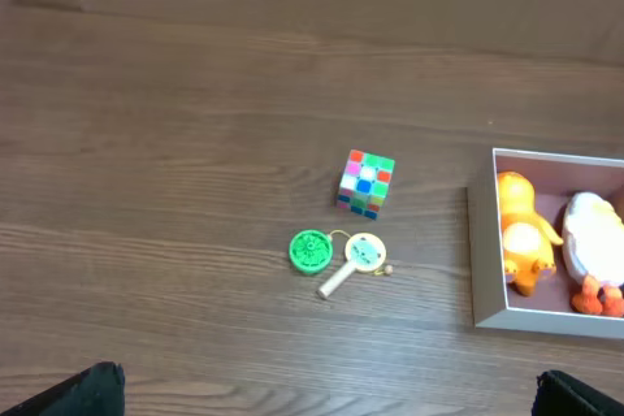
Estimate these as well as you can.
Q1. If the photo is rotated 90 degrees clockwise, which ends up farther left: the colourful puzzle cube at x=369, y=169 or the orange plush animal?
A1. the orange plush animal

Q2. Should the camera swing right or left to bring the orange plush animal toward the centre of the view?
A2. right

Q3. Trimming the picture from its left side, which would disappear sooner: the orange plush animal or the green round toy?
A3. the green round toy

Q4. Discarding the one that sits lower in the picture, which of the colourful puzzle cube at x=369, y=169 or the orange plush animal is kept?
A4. the colourful puzzle cube

